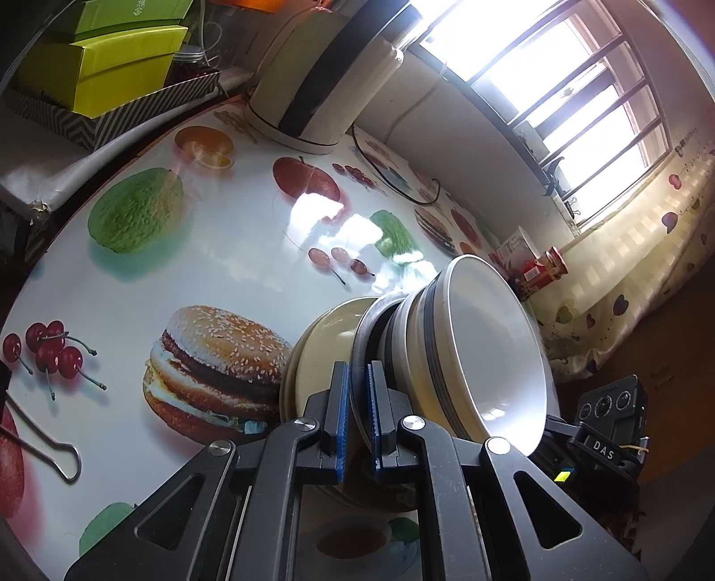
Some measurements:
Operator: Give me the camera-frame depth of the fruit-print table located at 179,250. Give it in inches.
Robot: approximately 6.2 inches
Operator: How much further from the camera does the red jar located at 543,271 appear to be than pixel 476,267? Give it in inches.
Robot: approximately 12.3 inches
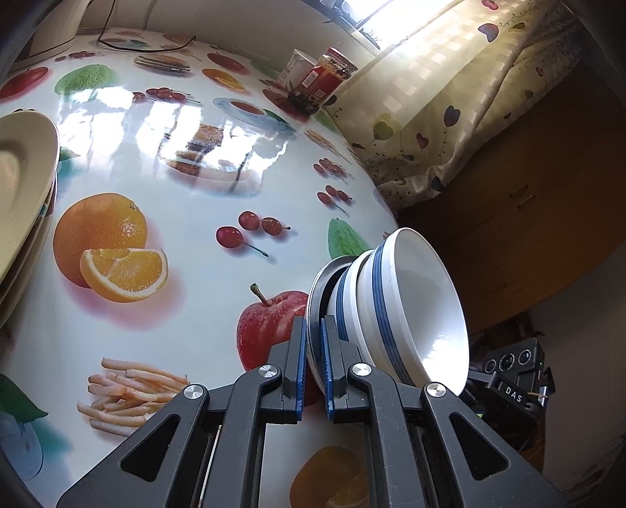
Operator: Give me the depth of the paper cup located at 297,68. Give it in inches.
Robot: approximately 14.1 inches
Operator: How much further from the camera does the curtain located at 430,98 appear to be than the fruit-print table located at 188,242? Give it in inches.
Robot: approximately 11.5 inches
